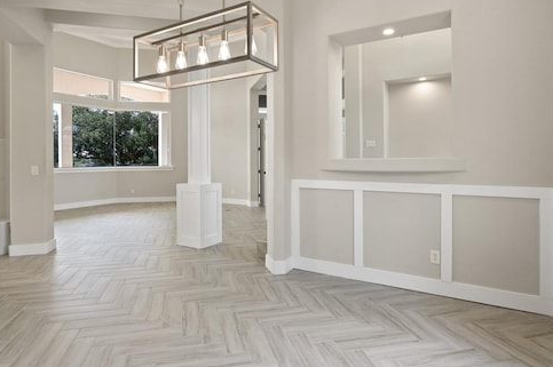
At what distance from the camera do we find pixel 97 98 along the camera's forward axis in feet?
27.4

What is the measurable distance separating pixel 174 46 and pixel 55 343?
204cm

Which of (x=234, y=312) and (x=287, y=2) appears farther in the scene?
(x=287, y=2)

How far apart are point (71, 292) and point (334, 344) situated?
233 cm

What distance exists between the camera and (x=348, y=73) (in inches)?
236

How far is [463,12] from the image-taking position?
297 centimetres

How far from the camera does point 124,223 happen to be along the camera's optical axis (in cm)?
629

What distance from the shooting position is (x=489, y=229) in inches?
118

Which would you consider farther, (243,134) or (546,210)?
(243,134)

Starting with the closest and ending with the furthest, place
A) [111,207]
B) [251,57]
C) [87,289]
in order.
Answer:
[251,57]
[87,289]
[111,207]

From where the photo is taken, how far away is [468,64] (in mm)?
2974

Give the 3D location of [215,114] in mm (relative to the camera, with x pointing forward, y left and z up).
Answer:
(8968, 1527, 1731)

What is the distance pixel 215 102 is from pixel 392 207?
21.4 feet

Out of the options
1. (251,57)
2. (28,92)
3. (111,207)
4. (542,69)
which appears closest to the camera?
(251,57)

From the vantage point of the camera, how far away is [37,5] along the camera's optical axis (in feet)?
10.4

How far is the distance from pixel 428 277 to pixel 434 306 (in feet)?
1.12

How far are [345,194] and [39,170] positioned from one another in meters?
3.73

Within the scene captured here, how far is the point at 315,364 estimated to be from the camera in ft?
7.11

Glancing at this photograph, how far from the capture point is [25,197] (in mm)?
4365

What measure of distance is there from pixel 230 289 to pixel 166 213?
4.51 meters

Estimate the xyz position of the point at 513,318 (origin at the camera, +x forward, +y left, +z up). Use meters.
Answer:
(2.79, -1.72, -0.97)

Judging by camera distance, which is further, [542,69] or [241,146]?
[241,146]

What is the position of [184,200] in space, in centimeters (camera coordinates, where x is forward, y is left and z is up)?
(484, 123, -22)
